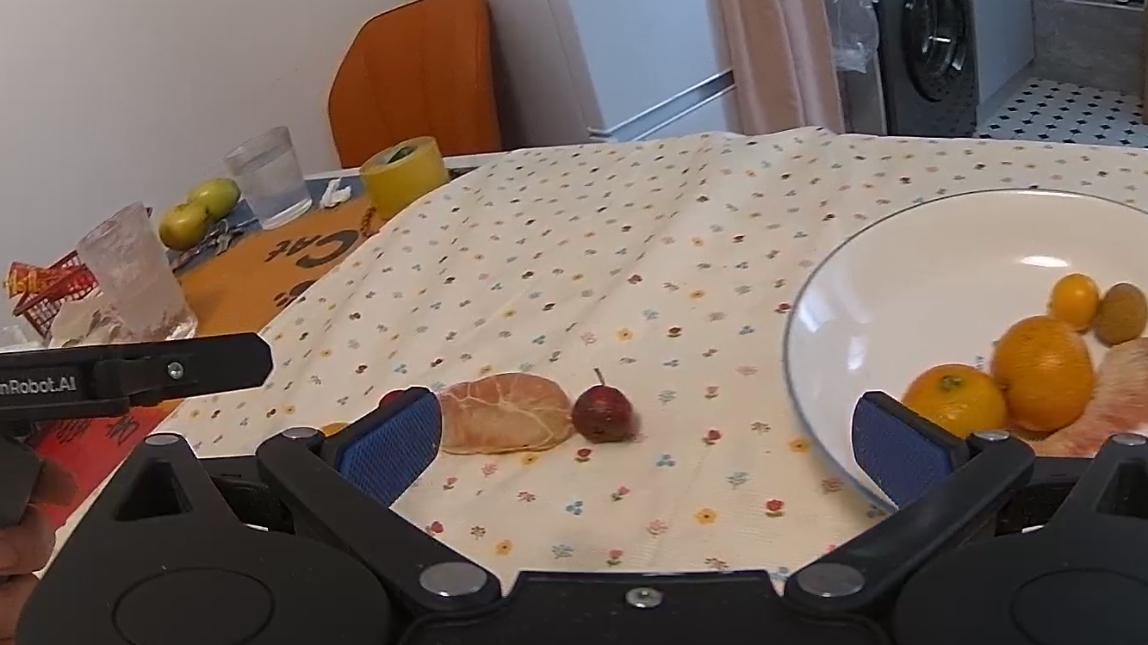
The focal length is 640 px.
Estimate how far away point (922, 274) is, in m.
0.28
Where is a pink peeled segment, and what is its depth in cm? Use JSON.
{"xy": [1143, 392], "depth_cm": 17.7}
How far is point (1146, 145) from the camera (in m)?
1.63
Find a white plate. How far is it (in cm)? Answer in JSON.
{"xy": [927, 267], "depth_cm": 28.3}
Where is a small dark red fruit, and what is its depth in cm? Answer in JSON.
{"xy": [602, 415], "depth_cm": 26.0}
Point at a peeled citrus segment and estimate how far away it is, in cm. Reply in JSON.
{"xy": [503, 424], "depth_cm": 27.7}
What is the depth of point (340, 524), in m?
0.06
